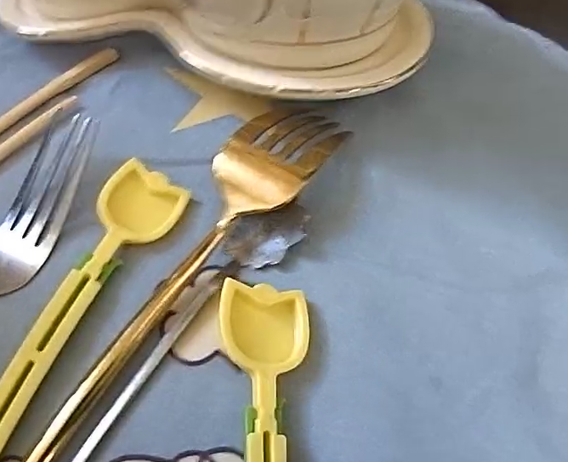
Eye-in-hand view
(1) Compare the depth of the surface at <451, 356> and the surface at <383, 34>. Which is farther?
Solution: surface at <383, 34>
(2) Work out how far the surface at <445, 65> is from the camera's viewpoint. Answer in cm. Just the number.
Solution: 20.2
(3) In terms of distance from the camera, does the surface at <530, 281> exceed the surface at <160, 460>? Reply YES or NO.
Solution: YES
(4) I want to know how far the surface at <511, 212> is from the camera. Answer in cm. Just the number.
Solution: 16.7
